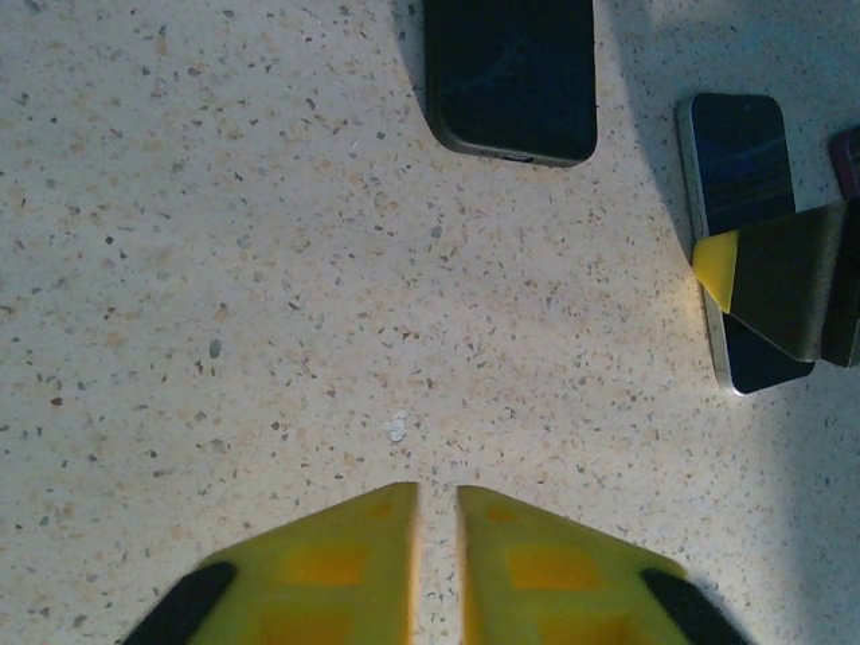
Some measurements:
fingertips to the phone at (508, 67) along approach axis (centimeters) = 15.5
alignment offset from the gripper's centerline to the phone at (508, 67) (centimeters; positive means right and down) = 2.6, -6.9
